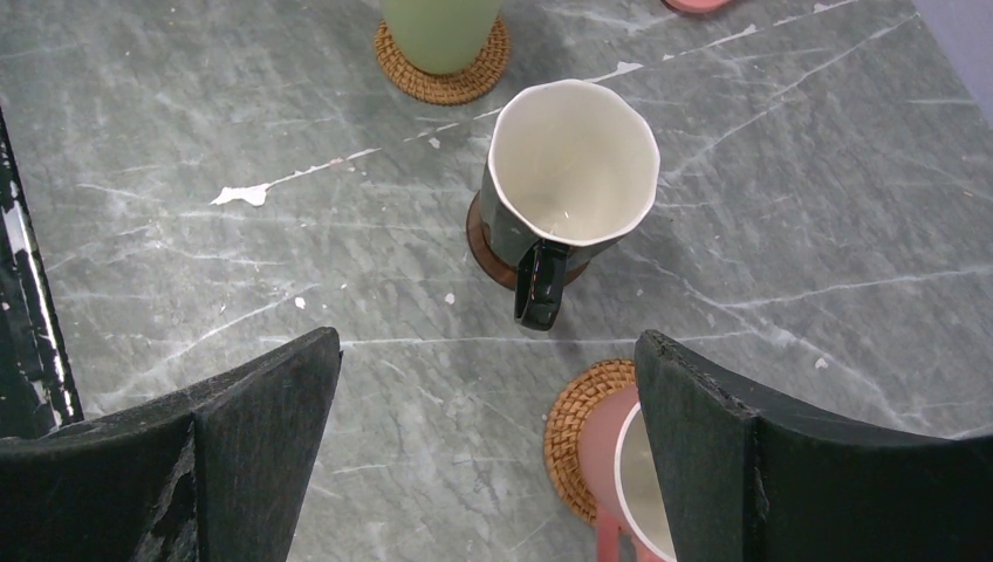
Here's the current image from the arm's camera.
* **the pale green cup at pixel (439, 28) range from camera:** 30.4 cm
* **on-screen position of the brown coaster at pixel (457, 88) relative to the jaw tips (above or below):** above
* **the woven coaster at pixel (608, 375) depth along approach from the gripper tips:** 8.5 cm
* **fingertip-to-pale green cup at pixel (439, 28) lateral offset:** left by 3.5 cm
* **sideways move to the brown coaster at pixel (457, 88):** left by 3.0 cm
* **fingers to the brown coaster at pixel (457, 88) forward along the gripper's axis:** 25.9 cm
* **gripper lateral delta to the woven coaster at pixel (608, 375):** right by 7.3 cm
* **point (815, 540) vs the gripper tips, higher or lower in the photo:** lower
